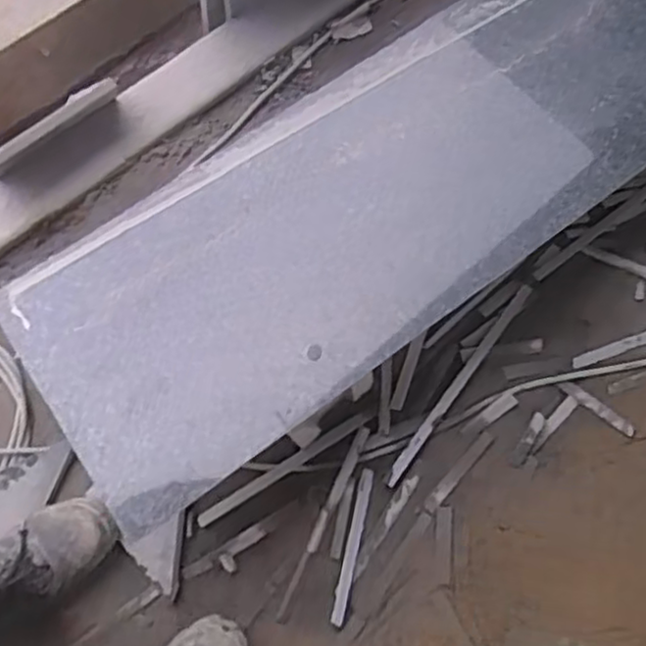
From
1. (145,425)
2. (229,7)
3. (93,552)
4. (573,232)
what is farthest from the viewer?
(229,7)

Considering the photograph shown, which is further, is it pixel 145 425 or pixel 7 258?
pixel 7 258

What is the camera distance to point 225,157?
1040mm

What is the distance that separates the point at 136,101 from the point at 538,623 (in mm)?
1057

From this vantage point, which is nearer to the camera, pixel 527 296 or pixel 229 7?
pixel 527 296

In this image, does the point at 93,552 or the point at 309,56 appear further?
the point at 309,56

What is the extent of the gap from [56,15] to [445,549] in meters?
1.28

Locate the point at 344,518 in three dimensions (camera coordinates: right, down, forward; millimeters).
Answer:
(34, 275, 1077)

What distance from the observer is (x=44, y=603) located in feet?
3.50

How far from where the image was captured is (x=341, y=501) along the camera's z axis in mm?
1079

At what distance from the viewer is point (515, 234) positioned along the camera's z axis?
3.077 feet

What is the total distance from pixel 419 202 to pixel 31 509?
697mm

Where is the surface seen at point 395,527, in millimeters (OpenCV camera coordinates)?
(105, 285, 1059)

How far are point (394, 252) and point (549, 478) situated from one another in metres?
0.42

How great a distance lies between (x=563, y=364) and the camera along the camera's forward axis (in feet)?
3.60

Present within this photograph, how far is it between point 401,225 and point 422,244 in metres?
0.04

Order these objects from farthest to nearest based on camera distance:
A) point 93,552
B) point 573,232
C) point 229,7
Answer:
point 229,7, point 573,232, point 93,552

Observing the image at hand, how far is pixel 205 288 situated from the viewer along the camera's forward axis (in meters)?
0.97

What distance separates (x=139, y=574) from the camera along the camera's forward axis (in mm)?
1066

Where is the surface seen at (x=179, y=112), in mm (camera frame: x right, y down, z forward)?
(-259, -386, 1305)

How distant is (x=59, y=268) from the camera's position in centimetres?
100.5

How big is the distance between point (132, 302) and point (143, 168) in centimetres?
38.3

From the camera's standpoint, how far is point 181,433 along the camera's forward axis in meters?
0.92
